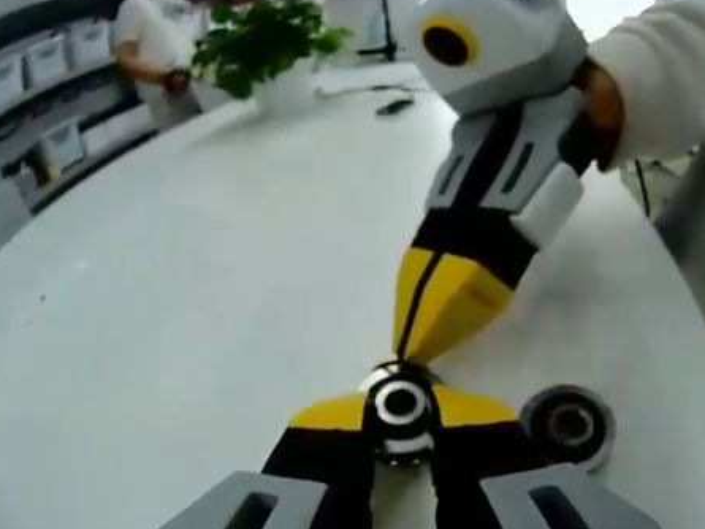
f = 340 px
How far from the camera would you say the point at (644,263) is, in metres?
0.172 metres.
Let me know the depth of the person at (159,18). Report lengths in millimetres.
1021 millimetres.
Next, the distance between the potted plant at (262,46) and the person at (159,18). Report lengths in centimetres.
104.7 centimetres.
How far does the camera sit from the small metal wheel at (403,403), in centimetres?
12.3 centimetres.
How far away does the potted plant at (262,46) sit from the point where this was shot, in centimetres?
57.2 centimetres.
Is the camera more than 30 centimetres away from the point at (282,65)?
Yes.
